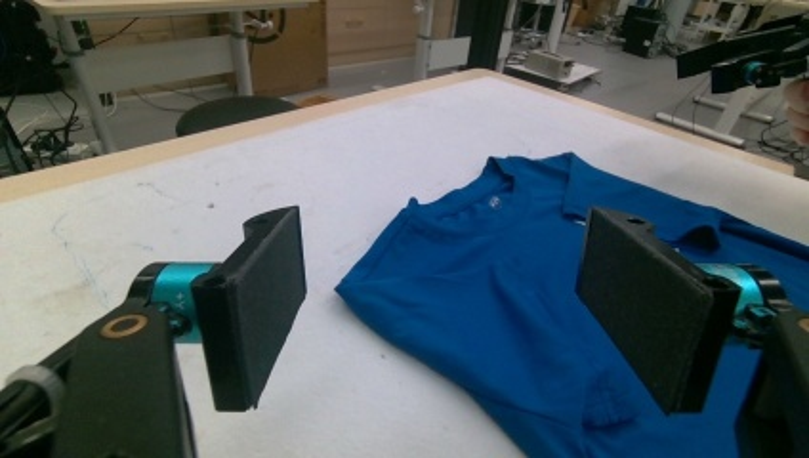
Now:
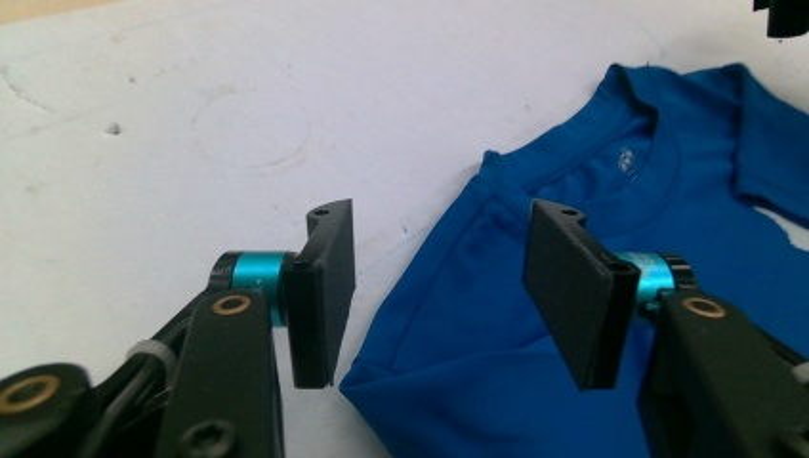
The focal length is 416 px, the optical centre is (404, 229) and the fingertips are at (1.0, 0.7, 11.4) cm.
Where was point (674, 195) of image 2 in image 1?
[524, 217]
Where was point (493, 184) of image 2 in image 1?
[412, 211]
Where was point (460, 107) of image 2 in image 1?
[399, 185]
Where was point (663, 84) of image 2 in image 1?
[520, 165]
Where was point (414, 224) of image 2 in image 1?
[372, 236]
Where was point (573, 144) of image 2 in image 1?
[464, 197]
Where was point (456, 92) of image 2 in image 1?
[397, 178]
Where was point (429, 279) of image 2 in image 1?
[378, 254]
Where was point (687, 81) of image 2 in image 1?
[537, 163]
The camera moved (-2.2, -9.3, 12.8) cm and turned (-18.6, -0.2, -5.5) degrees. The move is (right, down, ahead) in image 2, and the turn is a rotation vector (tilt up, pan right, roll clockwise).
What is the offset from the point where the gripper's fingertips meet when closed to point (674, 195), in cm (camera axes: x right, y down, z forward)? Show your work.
Match in image 1: (524, 217)
Lens distortion: small
With the camera's turn undone = (524, 217) rotated by (18.6, 0.2, 5.5) degrees = (540, 88)
Parallax in x = 540 - 674 = -134 px
Pixels from centre = 540 - 404 = 136 px
Depth = (focal length × move right - pixels from centre × move ahead) / parallax = (416 × (-2.2) - 136 × 12.8) / (-134) = (-915.2 - 1740.8) / (-134) = -2656 / (-134) = 19.8 cm
Right of the camera = (x - centre x) × depth / focal length = (674 - 404) × 19.8 / 416 = 12.9 cm
Down from the camera = (y - centre y) × depth / focal length = (195 - 229) × 19.8 / 416 = -1.6 cm
From the fingertips = (right, down, depth) - fingertips = (12.9, -1.6, 19.8) - (1.0, 0.7, 11.4) = (11.9, -2.3, 8.4) cm
Would closing now pinch that exact spot? no
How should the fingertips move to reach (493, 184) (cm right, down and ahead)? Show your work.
Match in image 1: (412, 211)
Lens distortion: small
With the camera's turn undone = (412, 211) rotated by (18.6, 0.2, 5.5) degrees = (423, 70)
Parallax in y = 70 - 184 = -114 px
Pixels from centre = 70 - 229 = -159 px
Depth = (focal length × move down - pixels from centre × move ahead) / parallax = (416 × (-9.3) - (-159) × 12.8) / (-114) = (-3868.8 - (-2035.2)) / (-114) = -1833.6 / (-114) = 16.1 cm
Right of the camera = (x - centre x) × depth / focal length = (493 - 404) × 16.1 / 416 = 3.4 cm
Down from the camera = (y - centre y) × depth / focal length = (184 - 229) × 16.1 / 416 = -1.7 cm
From the fingertips = (right, down, depth) - fingertips = (3.4, -1.7, 16.1) - (1.0, 0.7, 11.4) = (2.4, -2.4, 4.7) cm
Would closing now pinch that exact spot? no
